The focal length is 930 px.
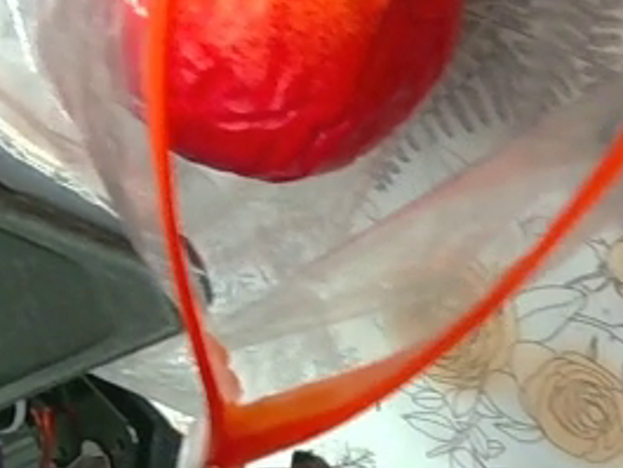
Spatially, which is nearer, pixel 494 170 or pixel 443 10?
pixel 443 10

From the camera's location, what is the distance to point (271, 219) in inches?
10.96

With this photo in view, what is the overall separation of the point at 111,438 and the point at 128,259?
0.833ft

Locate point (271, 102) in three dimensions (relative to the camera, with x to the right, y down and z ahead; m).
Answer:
(-0.007, -0.020, 0.148)

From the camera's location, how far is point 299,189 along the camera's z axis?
0.876ft

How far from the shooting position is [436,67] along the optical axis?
0.550ft

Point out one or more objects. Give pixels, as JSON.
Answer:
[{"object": "zipper", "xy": [600, 184]}]

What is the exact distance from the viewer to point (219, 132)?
0.150 meters

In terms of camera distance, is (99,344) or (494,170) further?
(494,170)

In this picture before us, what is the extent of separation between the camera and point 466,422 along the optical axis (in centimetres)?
24.5

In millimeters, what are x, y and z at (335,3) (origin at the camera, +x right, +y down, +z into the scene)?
(3, -34, 147)

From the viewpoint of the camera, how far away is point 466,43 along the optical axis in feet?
0.721

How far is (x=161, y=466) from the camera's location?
36.8cm

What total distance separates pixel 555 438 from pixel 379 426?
5.8cm

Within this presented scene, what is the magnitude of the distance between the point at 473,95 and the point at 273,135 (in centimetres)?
8.5

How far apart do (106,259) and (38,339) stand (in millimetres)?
22

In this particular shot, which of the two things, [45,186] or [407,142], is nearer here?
[45,186]

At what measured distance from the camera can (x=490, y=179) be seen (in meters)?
0.222
